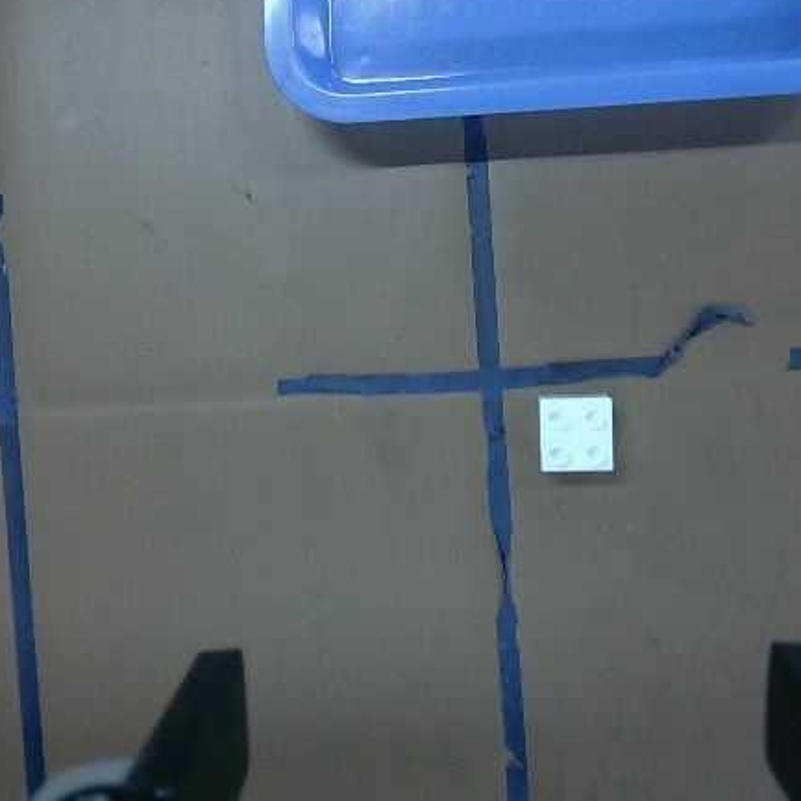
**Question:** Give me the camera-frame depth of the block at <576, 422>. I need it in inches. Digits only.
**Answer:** 14.9

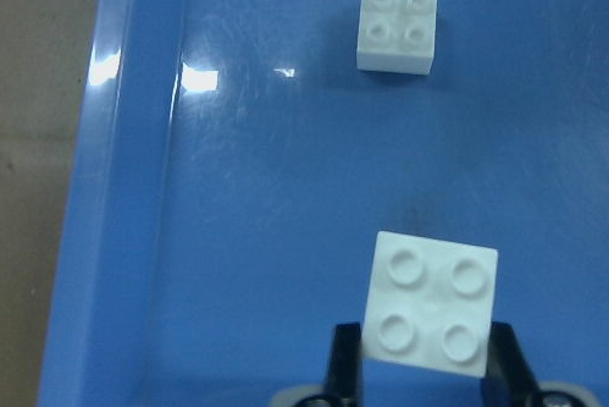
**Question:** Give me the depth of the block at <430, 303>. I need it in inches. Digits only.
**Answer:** 5.6

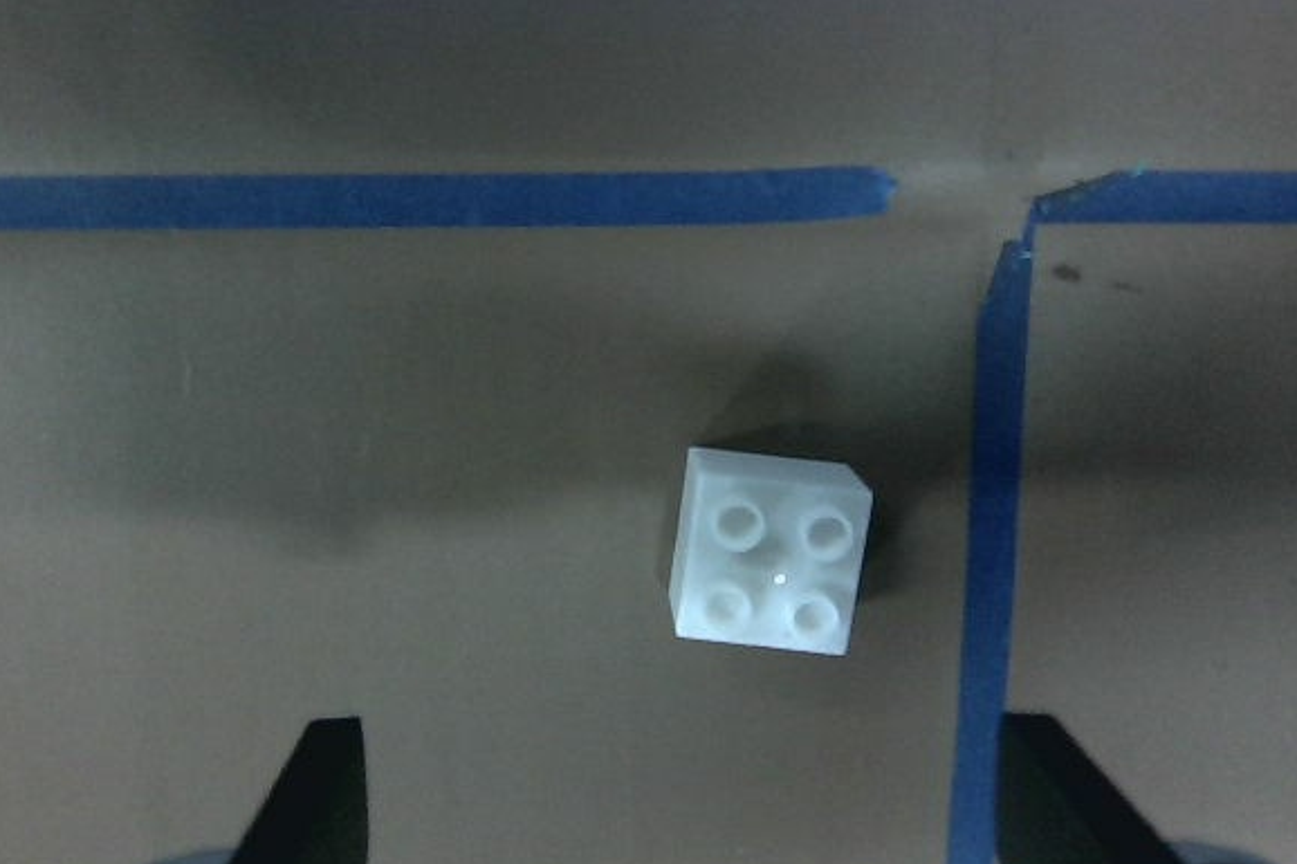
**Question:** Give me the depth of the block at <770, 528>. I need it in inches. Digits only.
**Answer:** 7.2

